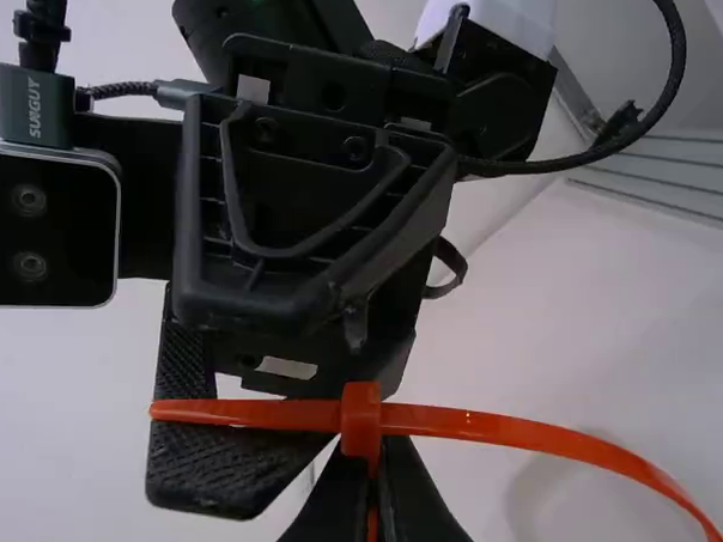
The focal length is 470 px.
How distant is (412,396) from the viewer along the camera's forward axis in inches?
29.52

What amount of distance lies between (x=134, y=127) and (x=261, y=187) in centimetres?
5.5

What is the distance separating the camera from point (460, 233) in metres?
0.942

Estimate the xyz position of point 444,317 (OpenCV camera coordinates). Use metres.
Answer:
(0.152, 0.085, 0.852)

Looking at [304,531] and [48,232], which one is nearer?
[304,531]

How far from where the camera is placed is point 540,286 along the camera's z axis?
2.336 ft

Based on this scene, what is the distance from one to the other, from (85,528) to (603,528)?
50.3 centimetres

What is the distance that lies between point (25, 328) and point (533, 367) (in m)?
0.637

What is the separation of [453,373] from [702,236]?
0.374 m

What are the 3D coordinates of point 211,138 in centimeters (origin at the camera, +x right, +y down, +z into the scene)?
(-3.2, -2.8, 9.9)

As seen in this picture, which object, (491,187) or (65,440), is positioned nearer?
(65,440)

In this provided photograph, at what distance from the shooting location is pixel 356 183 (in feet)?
0.358

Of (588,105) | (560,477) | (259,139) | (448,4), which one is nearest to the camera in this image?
(259,139)

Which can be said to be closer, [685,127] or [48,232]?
[48,232]

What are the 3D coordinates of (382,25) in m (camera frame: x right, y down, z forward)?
(0.036, -0.423, 0.802)

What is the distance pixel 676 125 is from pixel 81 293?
34.64 inches

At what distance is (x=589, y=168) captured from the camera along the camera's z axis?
2.618 ft

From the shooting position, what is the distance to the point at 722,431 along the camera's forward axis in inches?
15.26

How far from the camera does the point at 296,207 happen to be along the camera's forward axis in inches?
4.38

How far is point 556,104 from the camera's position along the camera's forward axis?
853mm

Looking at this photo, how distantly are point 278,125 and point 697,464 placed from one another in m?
0.453

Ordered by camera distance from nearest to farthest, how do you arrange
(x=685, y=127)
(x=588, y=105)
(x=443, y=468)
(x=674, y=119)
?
1. (x=443, y=468)
2. (x=685, y=127)
3. (x=674, y=119)
4. (x=588, y=105)

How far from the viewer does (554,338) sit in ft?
2.002
